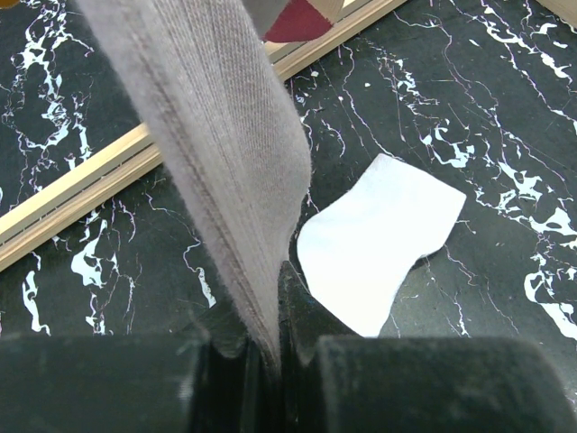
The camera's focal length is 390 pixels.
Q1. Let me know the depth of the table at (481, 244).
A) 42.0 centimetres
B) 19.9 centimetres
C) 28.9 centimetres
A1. C

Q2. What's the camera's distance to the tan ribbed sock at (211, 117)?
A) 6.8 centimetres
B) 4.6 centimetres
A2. A

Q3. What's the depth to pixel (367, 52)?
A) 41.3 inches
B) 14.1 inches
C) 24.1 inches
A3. B

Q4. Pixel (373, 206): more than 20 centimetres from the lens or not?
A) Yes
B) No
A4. A

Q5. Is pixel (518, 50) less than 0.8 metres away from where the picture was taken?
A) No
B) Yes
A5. B

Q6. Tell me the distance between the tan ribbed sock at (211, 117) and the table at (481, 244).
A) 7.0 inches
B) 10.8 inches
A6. B

